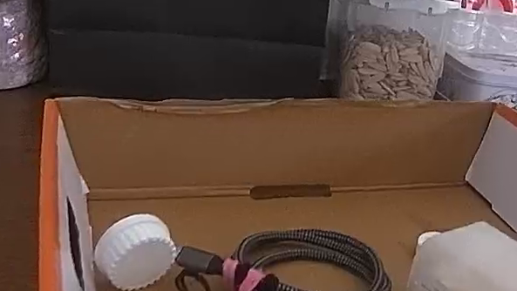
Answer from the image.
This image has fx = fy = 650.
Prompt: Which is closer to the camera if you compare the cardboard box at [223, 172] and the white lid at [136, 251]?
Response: white lid

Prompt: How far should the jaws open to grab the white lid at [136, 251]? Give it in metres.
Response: 0.040

